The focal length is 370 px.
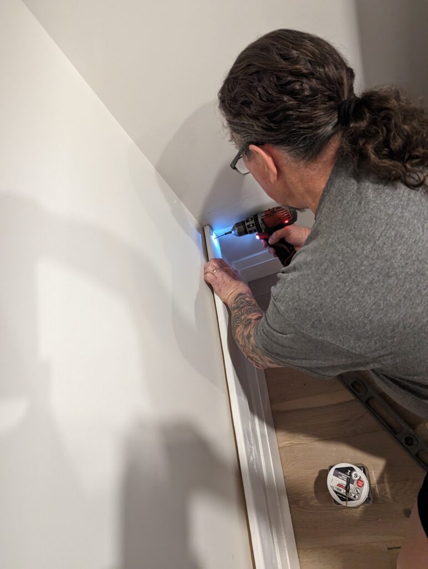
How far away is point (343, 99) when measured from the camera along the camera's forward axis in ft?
2.22

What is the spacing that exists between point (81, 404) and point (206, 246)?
85 cm

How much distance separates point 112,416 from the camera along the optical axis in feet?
2.06

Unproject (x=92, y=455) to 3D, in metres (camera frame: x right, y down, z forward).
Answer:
(-0.19, 0.26, 0.57)

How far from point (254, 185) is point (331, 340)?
740 millimetres

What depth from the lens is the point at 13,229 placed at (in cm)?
55

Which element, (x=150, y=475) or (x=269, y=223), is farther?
(x=269, y=223)

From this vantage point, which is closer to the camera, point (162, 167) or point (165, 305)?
point (165, 305)

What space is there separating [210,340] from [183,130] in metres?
0.62

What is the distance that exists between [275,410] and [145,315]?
2.81ft

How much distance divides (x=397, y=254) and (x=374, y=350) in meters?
0.17

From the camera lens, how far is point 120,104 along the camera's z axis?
37.1 inches

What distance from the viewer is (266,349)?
0.80 m

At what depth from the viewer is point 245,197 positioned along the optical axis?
131cm

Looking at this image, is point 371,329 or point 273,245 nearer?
point 371,329

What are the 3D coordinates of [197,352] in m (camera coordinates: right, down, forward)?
(-0.04, 0.19, 1.03)

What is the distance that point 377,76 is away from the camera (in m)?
0.94

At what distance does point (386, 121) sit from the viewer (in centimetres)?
64

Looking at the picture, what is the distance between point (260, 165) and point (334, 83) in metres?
0.21

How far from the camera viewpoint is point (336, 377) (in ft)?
4.45

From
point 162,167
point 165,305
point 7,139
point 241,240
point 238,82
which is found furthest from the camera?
point 241,240

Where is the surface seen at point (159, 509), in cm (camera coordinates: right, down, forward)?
(-10, 41, 68)

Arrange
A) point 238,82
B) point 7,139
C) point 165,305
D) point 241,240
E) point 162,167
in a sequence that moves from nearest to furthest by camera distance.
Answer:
point 7,139 < point 238,82 < point 165,305 < point 162,167 < point 241,240
